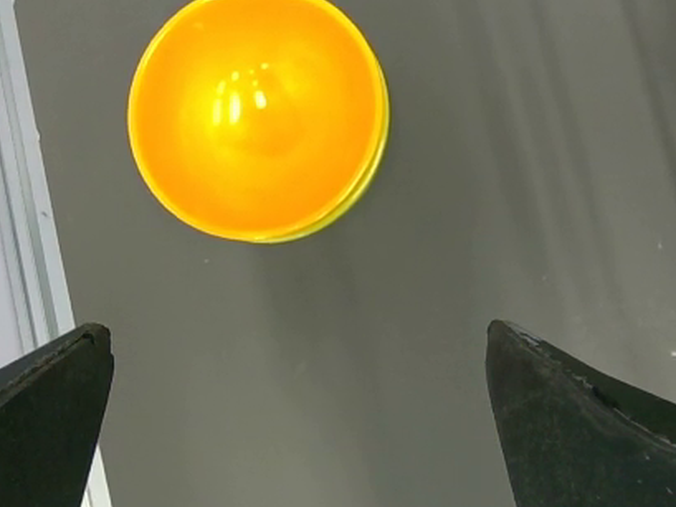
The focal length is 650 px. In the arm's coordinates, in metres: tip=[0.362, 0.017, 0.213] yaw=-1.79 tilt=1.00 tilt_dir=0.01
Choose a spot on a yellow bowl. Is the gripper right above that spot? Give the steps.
Yellow bowl: pixel (258, 101)
Going straight down, the gripper lands at: (423, 325)
Error right in the picture ≈ -0.065 m
Error up in the picture ≈ 0.104 m
Picture right, in the arm's axes = (cos(yaw), sin(yaw)) = (cos(-1.79), sin(-1.79)) = (-0.217, -0.976)
Picture up, in the arm's axes = (-sin(yaw), cos(yaw)) = (0.976, -0.217)
Move = error right × picture right + error up × picture up = -0.065 × (-0.217, -0.976) + 0.104 × (0.976, -0.217) = (0.116, 0.041) m
New position = tip + move = (0.362, 0.017) + (0.116, 0.041) = (0.478, 0.058) m
Distance to move = √(0.116² + 0.041²) = 0.123 m
Lined up (within 0.02 m)? 0.123 ≥ 0.02, so no
